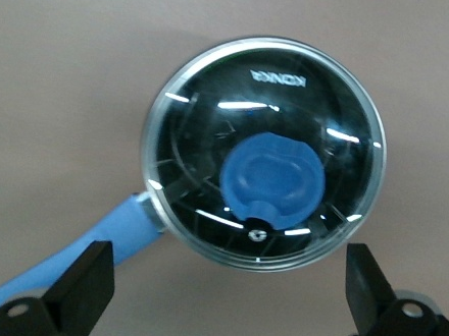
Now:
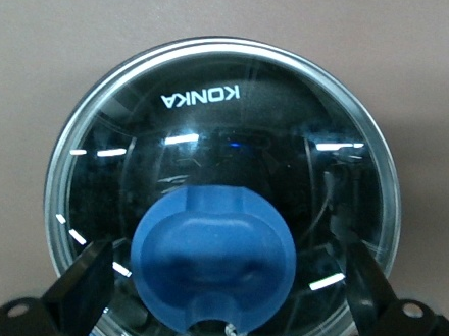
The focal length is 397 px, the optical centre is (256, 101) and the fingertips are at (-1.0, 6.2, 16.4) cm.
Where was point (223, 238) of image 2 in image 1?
[281, 171]
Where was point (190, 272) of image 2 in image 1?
[256, 186]
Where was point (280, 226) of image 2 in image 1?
[319, 172]
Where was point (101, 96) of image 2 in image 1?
[208, 58]
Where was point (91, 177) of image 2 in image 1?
[189, 111]
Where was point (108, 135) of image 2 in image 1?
[209, 87]
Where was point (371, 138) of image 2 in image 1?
[376, 138]
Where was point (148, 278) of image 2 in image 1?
[230, 182]
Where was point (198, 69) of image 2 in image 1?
[281, 58]
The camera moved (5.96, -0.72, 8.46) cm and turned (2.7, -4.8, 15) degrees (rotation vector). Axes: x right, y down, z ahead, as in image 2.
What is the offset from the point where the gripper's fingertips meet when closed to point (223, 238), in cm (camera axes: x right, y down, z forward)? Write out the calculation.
In image 1: (281, 171)
Lens distortion: small
With the camera's turn undone = (281, 171) rotated by (-2.7, 4.8, -15) degrees = (335, 178)
Disparity in x = 335 - 223 = 112 px
Pixels from centre = 335 - 256 = 79 px
Depth = (focal length · move right - pixels from centre · move ahead) / disparity = (397 · 5.96 - 79 · 8.46) / 112 = (2366.12 - 668.34) / 112 = 1697.78 / 112 = 15.2 cm
Right of the camera = (x - centre x) · depth / focal length = (223 - 256) · 15.2 / 397 = -1.3 cm
Down from the camera = (y - centre y) · depth / focal length = (238 - 101) · 15.2 / 397 = 5.2 cm
Offset = (right, down, depth) - fingertips = (-1.3, 5.2, 15.2) - (-1.0, 6.2, 16.4) = (-0.3, -1.0, -1.2) cm
Between the fingers? maybe
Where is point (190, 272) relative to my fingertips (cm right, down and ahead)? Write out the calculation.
In image 1: (256, 186)
Lens distortion: small
With the camera's turn undone = (256, 186) rotated by (-2.7, 4.8, -15) degrees = (314, 199)
Disparity in x = 314 - 190 = 124 px
Pixels from centre = 314 - 256 = 58 px
Depth = (focal length · move right - pixels from centre · move ahead) / disparity = (397 · 5.96 - 58 · 8.46) / 124 = (2366.12 - 490.68) / 124 = 1875.44 / 124 = 15.1 cm
Right of the camera = (x - centre x) · depth / focal length = (190 - 256) · 15.1 / 397 = -2.5 cm
Down from the camera = (y - centre y) · depth / focal length = (272 - 101) · 15.1 / 397 = 6.5 cm
Offset = (right, down, depth) - fingertips = (-2.5, 6.5, 15.1) - (-1.0, 6.2, 16.4) = (-1.5, 0.3, -1.3) cm
Between the fingers? yes
